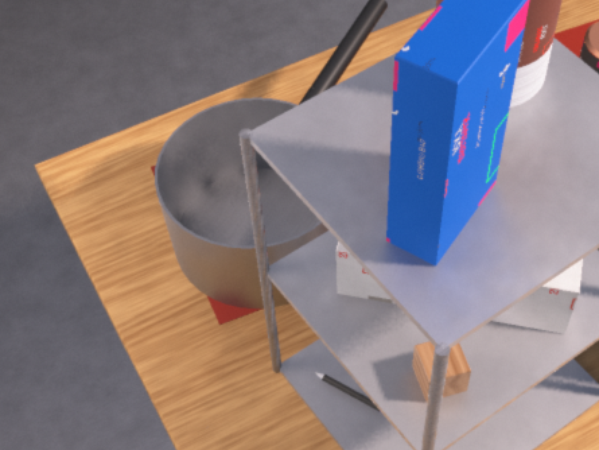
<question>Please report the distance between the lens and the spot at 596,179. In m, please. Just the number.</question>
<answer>0.699</answer>
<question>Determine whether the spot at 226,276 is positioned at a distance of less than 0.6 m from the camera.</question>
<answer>no</answer>
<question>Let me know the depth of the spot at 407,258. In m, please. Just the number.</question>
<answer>0.666</answer>
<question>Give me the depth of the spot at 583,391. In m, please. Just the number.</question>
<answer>0.985</answer>
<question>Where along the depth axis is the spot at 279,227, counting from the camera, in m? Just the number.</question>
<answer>1.128</answer>
